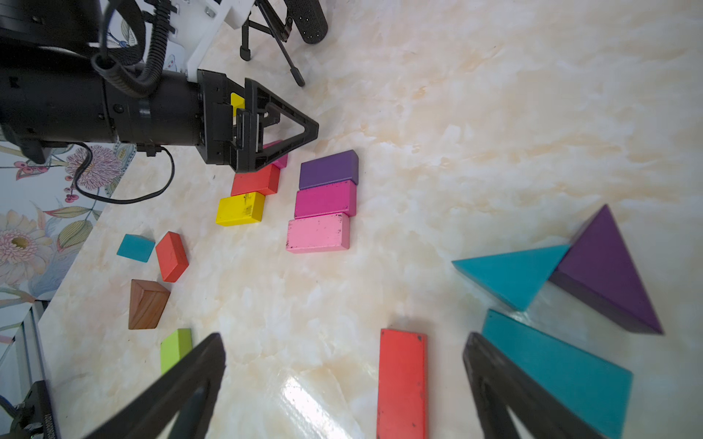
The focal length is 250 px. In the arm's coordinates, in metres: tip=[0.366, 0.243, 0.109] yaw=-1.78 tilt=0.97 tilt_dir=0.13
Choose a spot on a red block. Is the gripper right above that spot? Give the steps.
Red block: at (401, 421)
Going straight down, the gripper lands at: (399, 342)
Error right in the image ≈ -0.003 m
Error up in the image ≈ -0.040 m
Image right, in the arm's axes = (cos(yaw), sin(yaw)) = (cos(-1.78), sin(-1.78)) = (-0.208, -0.978)
Image up, in the arm's axes = (-sin(yaw), cos(yaw)) = (0.978, -0.208)
Move = error right * image right + error up * image up = -0.003 * (-0.208, -0.978) + (-0.040) * (0.978, -0.208) = (-0.038, 0.011) m
Goal = tip + move = (0.366, 0.243) + (-0.038, 0.011) = (0.328, 0.254) m
Length of the move = sqrt((-0.038)^2 + 0.011^2) = 0.040 m
Lined up (within 0.02 m)? 0.040 >= 0.02, so no
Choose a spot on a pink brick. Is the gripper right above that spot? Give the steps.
Pink brick: at (316, 233)
Going straight down, the gripper lands at: (399, 342)
Error right in the image ≈ -0.068 m
Error up in the image ≈ 0.081 m
Image right, in the arm's axes = (cos(yaw), sin(yaw)) = (cos(-1.78), sin(-1.78)) = (-0.208, -0.978)
Image up, in the arm's axes = (-sin(yaw), cos(yaw)) = (0.978, -0.208)
Move = error right * image right + error up * image up = -0.068 * (-0.208, -0.978) + 0.081 * (0.978, -0.208) = (0.093, 0.050) m
Goal = tip + move = (0.366, 0.243) + (0.093, 0.050) = (0.459, 0.293) m
Length of the move = sqrt(0.093^2 + 0.050^2) = 0.106 m
Lined up (within 0.02 m)? 0.106 >= 0.02, so no
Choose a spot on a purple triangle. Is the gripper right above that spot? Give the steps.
Purple triangle: at (594, 273)
Going straight down, the gripper lands at: (399, 342)
Error right in the image ≈ 0.104 m
Error up in the image ≈ 0.030 m
Image right, in the arm's axes = (cos(yaw), sin(yaw)) = (cos(-1.78), sin(-1.78)) = (-0.208, -0.978)
Image up, in the arm's axes = (-sin(yaw), cos(yaw)) = (0.978, -0.208)
Move = error right * image right + error up * image up = 0.104 * (-0.208, -0.978) + 0.030 * (0.978, -0.208) = (0.008, -0.108) m
Goal = tip + move = (0.366, 0.243) + (0.008, -0.108) = (0.374, 0.135) m
Length of the move = sqrt(0.008^2 + (-0.108)^2) = 0.108 m
Lined up (within 0.02 m)? 0.108 >= 0.02, so no
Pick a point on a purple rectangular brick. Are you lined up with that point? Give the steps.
Purple rectangular brick: at (335, 168)
Going straight down, the gripper lands at: (399, 342)
Error right in the image ≈ -0.049 m
Error up in the image ≈ 0.139 m
Image right, in the arm's axes = (cos(yaw), sin(yaw)) = (cos(-1.78), sin(-1.78)) = (-0.208, -0.978)
Image up, in the arm's axes = (-sin(yaw), cos(yaw)) = (0.978, -0.208)
Move = error right * image right + error up * image up = -0.049 * (-0.208, -0.978) + 0.139 * (0.978, -0.208) = (0.146, 0.019) m
Goal = tip + move = (0.366, 0.243) + (0.146, 0.019) = (0.512, 0.262) m
Length of the move = sqrt(0.146^2 + 0.019^2) = 0.147 m
Lined up (within 0.02 m)? 0.147 >= 0.02, so no
